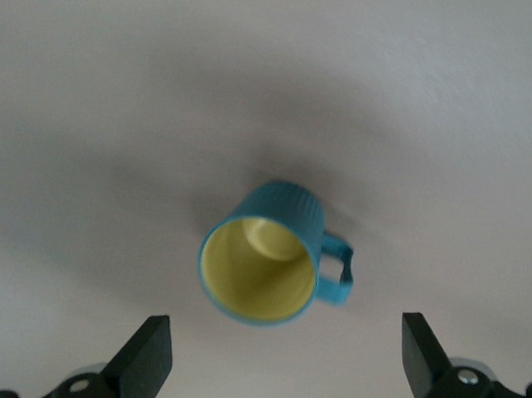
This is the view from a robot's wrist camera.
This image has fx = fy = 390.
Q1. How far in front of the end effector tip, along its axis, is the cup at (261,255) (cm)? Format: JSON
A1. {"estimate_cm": 17.8}

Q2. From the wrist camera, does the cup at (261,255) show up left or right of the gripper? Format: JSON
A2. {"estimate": "left"}

